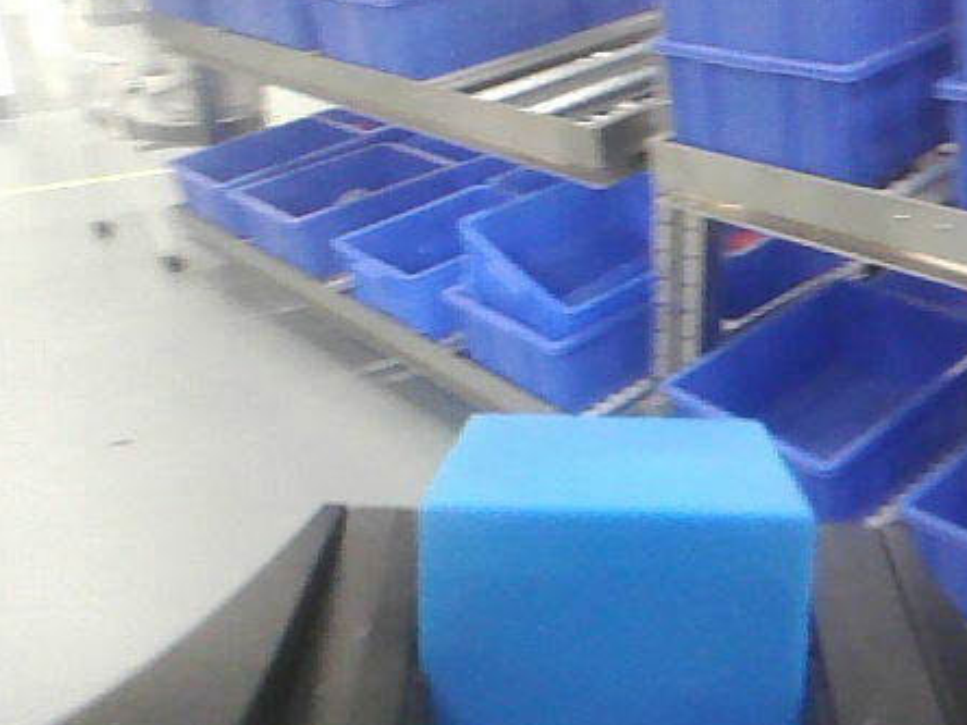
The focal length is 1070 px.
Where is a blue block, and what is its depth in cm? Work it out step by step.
Position in the image: (615, 567)
Opposite edges: (422, 633), (807, 645)
Apparent size = √((807 - 422)² + (645 - 633)²) = 385 px
True size ≈ 3.3 cm
Distance from the camera = focal length · true size / apparent size = 1070 · 3.3 / 385 = 9.2 cm
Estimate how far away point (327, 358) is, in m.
2.981
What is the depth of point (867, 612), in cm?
9.8
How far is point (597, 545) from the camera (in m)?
0.090
